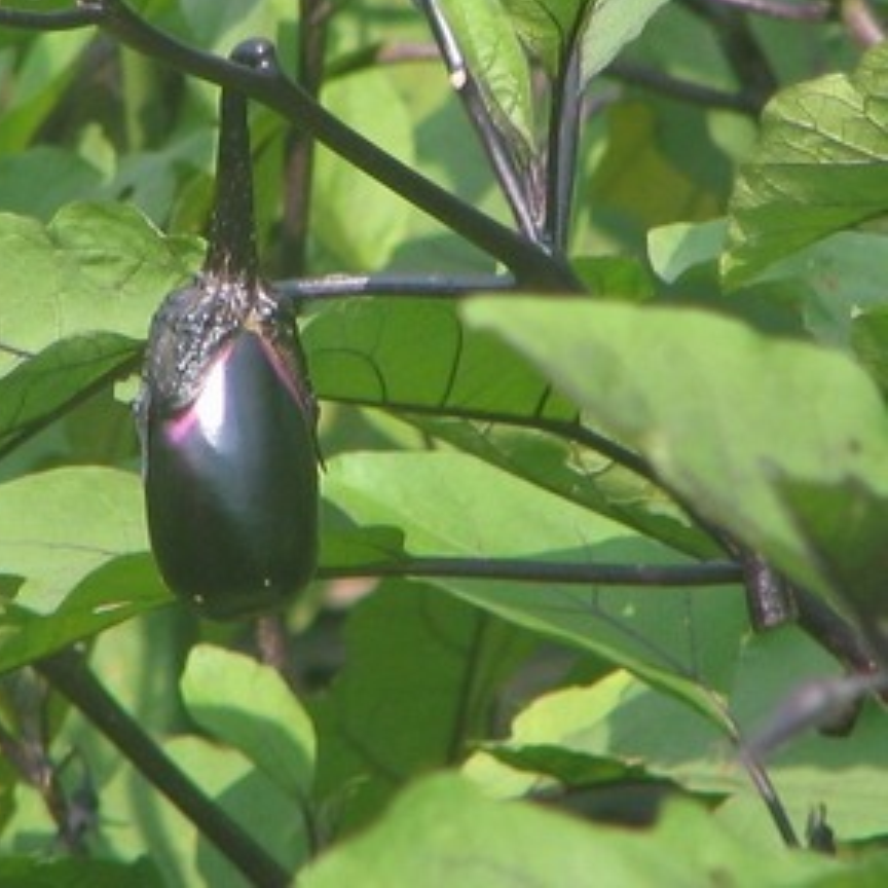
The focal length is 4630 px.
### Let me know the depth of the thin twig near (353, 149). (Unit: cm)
109.1

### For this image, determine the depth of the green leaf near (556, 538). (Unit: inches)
52.0

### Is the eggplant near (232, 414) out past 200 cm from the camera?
No

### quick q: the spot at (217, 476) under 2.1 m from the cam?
Yes

